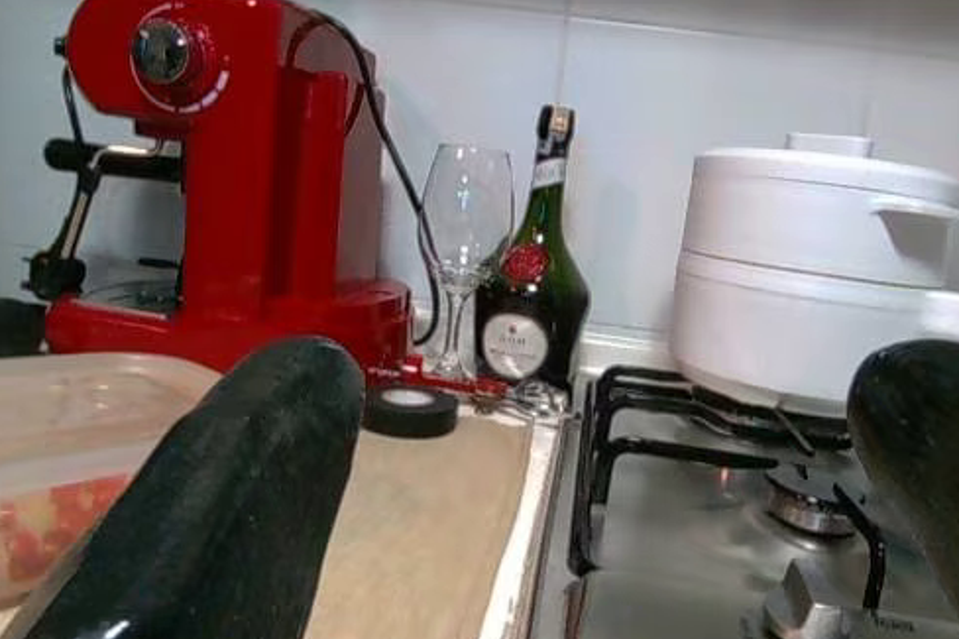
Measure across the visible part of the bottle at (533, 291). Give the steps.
Actual size ≈ 22.3 cm
Edge pixels: (512, 383), (573, 124)
Size in pixels = √((573 − 512)² + (383 − 124)²) = 266 px
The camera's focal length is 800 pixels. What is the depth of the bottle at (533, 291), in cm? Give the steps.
Depth = focal length × actual size ÷ size in pixels = 800 × 22.3 ÷ 266 = 67.1 cm
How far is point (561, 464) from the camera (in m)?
0.485
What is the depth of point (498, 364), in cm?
66.8
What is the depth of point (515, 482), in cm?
46.6
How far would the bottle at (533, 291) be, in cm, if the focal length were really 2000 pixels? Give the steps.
Depth = focal length × actual size ÷ size in pixels = 2000 × 22.3 ÷ 266 = 167.7 cm
